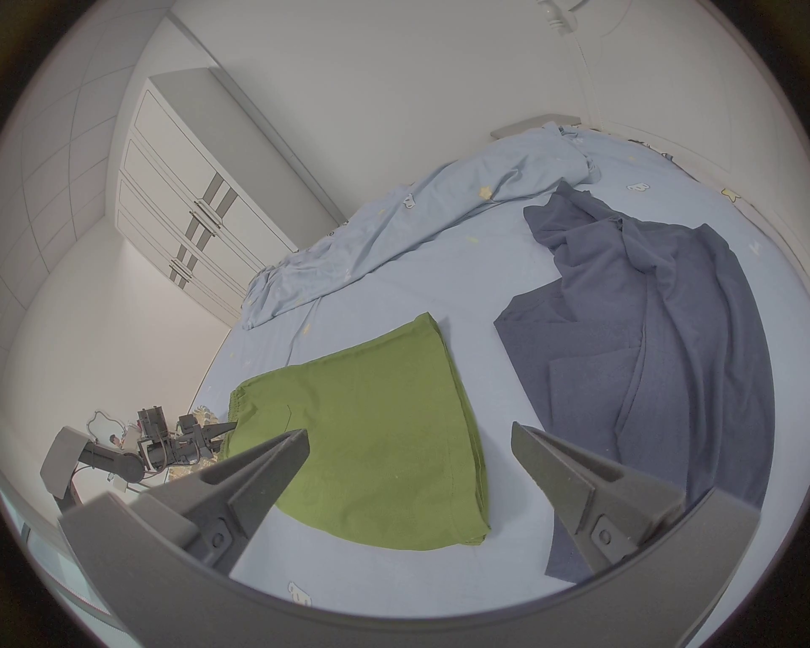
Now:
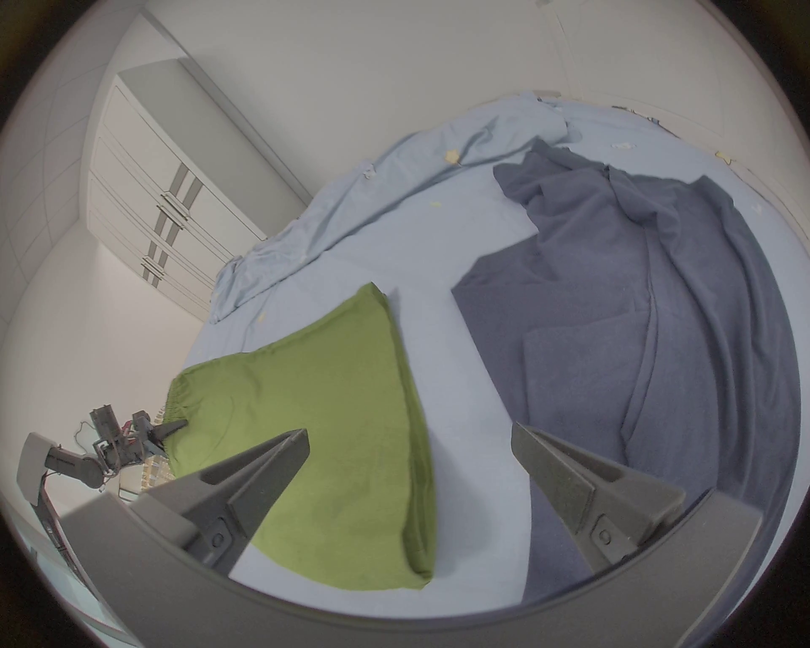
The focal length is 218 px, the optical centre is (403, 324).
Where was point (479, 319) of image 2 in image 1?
[516, 347]
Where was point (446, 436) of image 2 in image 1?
[493, 433]
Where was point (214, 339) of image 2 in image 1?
[250, 345]
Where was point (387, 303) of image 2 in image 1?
[440, 330]
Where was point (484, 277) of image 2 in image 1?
[519, 314]
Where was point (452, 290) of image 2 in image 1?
[494, 323]
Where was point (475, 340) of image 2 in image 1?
[513, 363]
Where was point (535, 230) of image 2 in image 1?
[560, 276]
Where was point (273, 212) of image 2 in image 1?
[303, 225]
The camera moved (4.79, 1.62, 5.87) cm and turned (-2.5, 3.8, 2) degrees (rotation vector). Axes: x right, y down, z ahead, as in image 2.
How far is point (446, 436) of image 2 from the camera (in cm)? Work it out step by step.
Same point in image 1: (493, 433)
Lens distortion: too large to triangulate
Depth by eye ~ 14.1 cm
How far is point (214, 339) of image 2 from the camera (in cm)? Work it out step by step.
Same point in image 1: (250, 345)
Lens distortion: too large to triangulate
Depth by eye ~ 63.1 cm
